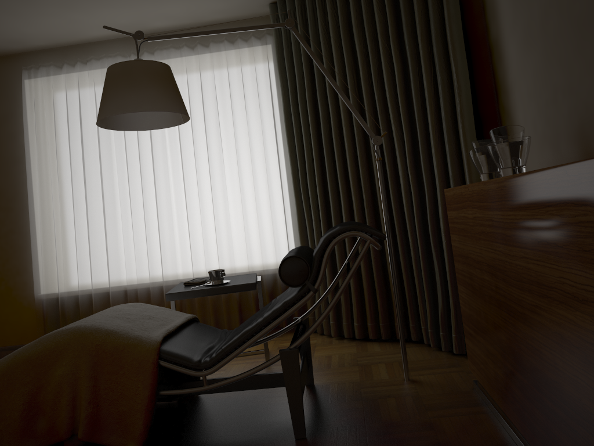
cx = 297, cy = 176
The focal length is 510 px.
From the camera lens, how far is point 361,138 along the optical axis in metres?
3.32

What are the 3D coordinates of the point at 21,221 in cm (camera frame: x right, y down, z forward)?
(-224, 36, 417)

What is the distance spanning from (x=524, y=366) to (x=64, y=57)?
160 inches

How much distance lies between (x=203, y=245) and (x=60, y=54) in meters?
2.00

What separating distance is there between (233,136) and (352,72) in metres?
1.13

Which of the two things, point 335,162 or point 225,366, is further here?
point 335,162

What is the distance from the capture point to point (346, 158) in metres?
3.45

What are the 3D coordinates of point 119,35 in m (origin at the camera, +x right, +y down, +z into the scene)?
(-1.44, -1.14, 4.15)

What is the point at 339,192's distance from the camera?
3.49 m

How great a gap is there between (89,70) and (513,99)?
3191 millimetres

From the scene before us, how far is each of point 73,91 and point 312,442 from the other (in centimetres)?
334

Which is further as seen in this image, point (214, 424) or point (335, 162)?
point (335, 162)

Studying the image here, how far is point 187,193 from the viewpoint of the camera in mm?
3964

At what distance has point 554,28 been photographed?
6.64 feet

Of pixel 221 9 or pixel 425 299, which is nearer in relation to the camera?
pixel 425 299

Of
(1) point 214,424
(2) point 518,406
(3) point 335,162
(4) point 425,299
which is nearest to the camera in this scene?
(2) point 518,406

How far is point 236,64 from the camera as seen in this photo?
159 inches

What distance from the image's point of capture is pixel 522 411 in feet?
5.23

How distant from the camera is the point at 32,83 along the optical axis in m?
4.15

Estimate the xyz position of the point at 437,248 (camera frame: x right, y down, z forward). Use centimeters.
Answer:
(79, 40, 288)

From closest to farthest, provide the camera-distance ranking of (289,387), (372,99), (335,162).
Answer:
1. (289,387)
2. (372,99)
3. (335,162)

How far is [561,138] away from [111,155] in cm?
322

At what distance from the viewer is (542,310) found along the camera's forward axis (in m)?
1.32
